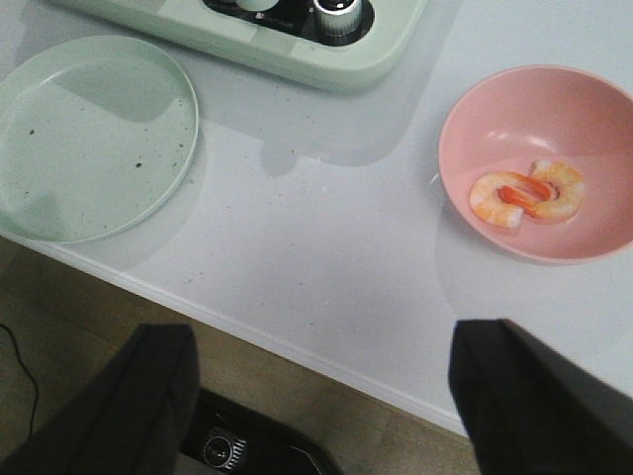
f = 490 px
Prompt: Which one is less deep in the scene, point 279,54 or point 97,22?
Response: Point 279,54

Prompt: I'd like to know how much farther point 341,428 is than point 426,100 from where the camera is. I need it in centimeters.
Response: 65.2 cm

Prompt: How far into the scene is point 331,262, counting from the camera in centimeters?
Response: 35.4 cm

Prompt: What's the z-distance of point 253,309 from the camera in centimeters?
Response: 34.7 cm

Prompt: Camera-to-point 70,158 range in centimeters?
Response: 39.5 cm

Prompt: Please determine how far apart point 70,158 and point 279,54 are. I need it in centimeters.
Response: 19.0 cm

